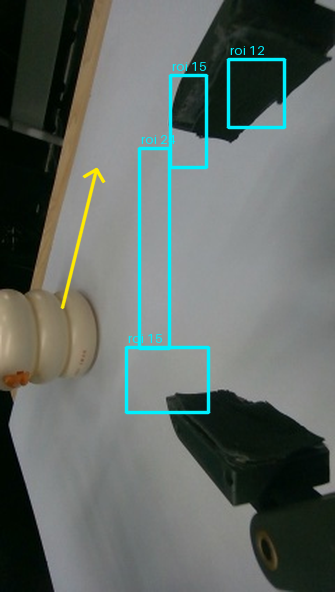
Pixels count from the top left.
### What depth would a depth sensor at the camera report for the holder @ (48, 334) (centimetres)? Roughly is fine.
It's 30cm away.

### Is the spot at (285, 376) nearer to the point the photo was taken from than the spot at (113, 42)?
yep

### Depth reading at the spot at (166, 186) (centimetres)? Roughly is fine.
The camera is 25cm from the spot at (166, 186).

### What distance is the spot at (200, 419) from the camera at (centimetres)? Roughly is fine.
The camera is 7cm from the spot at (200, 419).

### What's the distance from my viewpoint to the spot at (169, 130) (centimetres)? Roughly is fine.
Somewhere near 25cm.

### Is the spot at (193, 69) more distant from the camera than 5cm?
yep

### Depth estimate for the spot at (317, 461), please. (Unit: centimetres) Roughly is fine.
Estimated at 6cm.

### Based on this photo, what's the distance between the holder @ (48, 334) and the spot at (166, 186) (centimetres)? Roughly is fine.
My estimate is 18cm.

